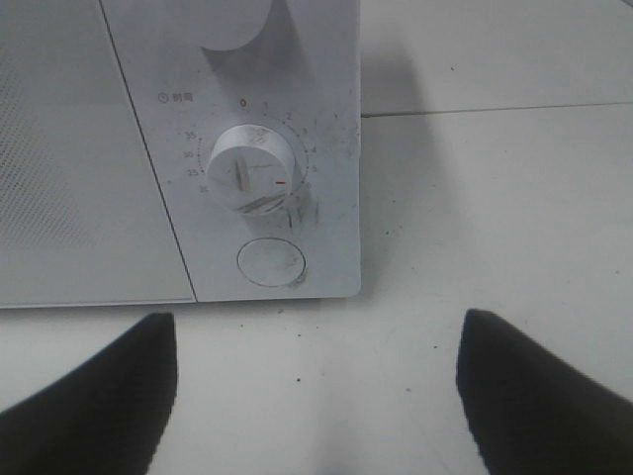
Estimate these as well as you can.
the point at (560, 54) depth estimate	58.0 centimeters
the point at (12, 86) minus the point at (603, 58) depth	-36.0 centimeters
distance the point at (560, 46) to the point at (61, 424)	67.0 centimeters
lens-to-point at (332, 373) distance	25.8 centimeters
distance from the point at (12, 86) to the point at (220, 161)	9.1 centimeters
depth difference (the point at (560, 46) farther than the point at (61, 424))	53.1 centimeters
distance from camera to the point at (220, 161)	20.2 centimeters
